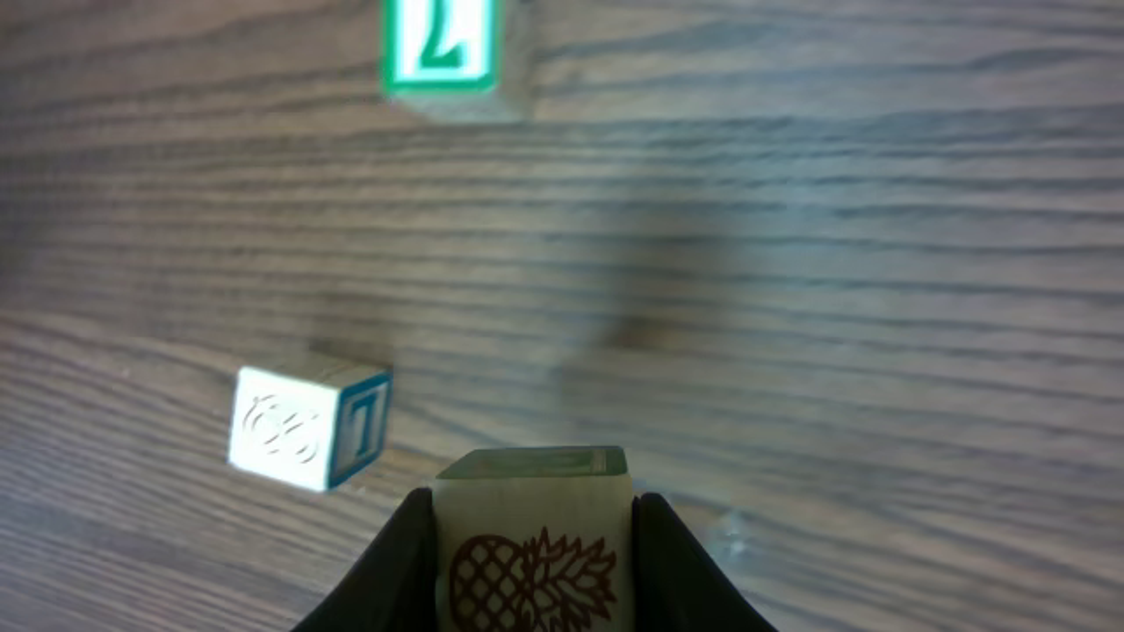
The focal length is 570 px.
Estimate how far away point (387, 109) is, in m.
0.17
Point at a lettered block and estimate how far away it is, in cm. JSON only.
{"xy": [459, 60], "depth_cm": 13.3}
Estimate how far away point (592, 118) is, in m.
0.16
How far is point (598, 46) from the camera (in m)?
0.16
